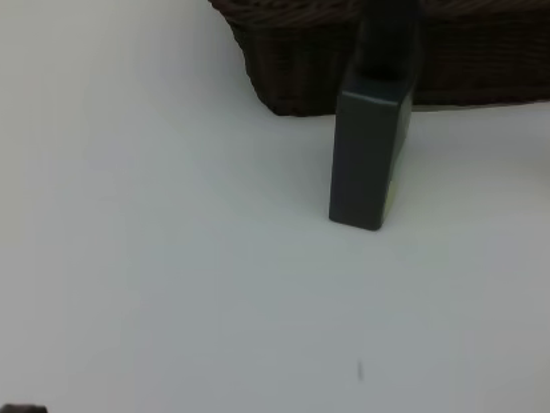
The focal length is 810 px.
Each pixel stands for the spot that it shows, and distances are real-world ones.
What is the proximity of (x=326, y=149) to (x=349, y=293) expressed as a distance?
0.115m

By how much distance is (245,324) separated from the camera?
0.440 metres

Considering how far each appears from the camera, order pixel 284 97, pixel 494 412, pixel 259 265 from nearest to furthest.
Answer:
1. pixel 494 412
2. pixel 259 265
3. pixel 284 97

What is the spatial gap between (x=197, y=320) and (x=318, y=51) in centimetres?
17.8

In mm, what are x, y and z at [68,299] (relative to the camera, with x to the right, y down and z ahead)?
(-115, 51, 450)

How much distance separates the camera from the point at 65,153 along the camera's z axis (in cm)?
52.5

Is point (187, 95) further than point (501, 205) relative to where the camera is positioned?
Yes

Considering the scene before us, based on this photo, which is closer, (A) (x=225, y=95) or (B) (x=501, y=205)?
(B) (x=501, y=205)

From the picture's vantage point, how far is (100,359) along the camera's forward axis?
426 mm

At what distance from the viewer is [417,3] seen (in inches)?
15.67

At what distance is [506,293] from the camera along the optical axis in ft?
1.498

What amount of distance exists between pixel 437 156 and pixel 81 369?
0.260 metres

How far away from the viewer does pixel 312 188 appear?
0.508 m

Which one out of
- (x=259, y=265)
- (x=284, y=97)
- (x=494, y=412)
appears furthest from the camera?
(x=284, y=97)

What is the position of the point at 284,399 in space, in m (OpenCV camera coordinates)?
(0.005, 0.098, 0.411)

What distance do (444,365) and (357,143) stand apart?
0.412 feet

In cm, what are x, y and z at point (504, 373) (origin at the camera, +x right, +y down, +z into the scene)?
(11.9, 8.7, 42.3)

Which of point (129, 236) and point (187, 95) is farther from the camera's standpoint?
point (187, 95)

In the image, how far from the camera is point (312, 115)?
54.9 cm

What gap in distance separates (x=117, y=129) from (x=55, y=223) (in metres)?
0.086

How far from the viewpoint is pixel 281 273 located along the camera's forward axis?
46.4cm

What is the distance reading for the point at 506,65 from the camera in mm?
524

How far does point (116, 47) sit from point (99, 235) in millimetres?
177
